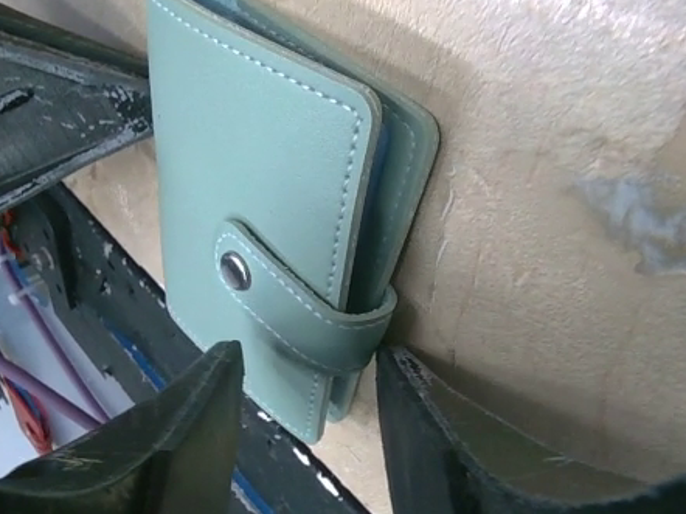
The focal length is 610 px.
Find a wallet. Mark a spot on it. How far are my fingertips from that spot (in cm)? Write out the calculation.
Where the fingertips would meet: at (307, 354), depth ≈ 14.9 cm
Wallet: at (295, 162), depth ≈ 11.7 cm
Ahead = object depth − fingertip depth = 11.7 − 14.9 = -3.2 cm
Right of the fingertips ≈ -0.2 cm
Down from the fingertips ≈ -4.1 cm
Distance = √(ahead² + right² + down²) = √((-3.2)² + (-0.2)² + (-4.1)²) = 5.2 cm
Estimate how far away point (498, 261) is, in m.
0.11
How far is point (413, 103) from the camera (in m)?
0.11
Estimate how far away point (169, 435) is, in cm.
8.7
